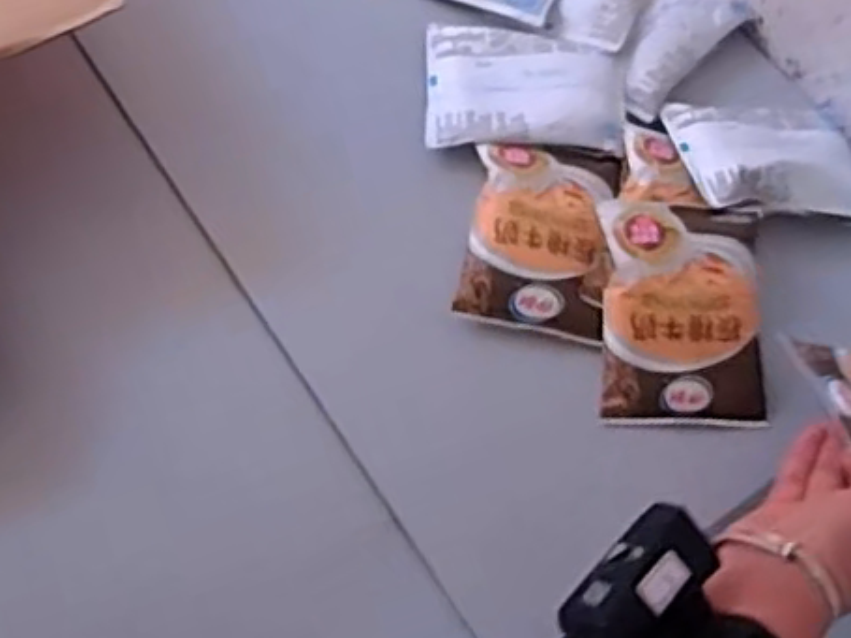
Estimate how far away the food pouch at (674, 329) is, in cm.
62.7
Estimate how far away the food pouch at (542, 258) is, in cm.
65.5
